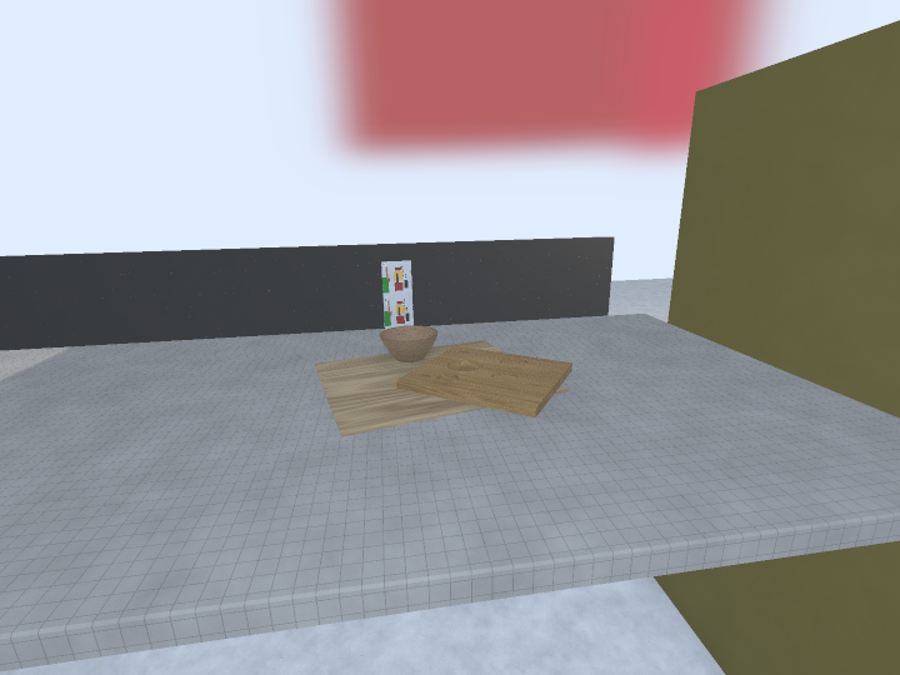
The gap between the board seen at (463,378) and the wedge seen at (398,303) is 3.4 in.
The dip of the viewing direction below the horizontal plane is 17°.
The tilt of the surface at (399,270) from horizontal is 90°.
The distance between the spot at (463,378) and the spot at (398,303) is 9.1 in.
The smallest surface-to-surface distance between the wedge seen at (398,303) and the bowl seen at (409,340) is 0.7 in.
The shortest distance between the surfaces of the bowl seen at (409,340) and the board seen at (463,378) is 0.8 in.
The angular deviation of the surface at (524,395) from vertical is 90°.
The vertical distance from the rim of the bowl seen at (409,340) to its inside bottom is 1.4 in.
